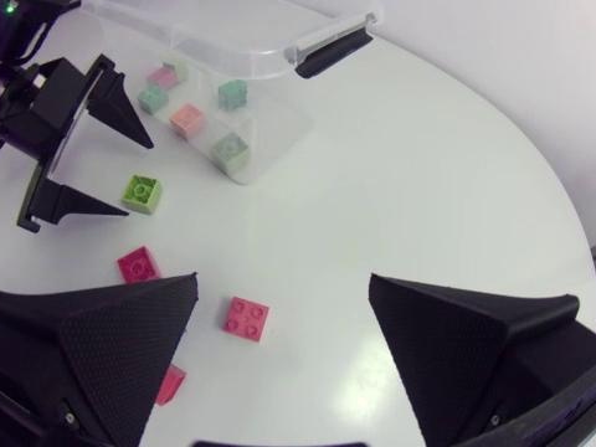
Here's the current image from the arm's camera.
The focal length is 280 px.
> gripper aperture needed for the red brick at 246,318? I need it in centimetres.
Looks like 3 cm.
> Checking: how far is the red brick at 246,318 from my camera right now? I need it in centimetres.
I'd say 22 cm.
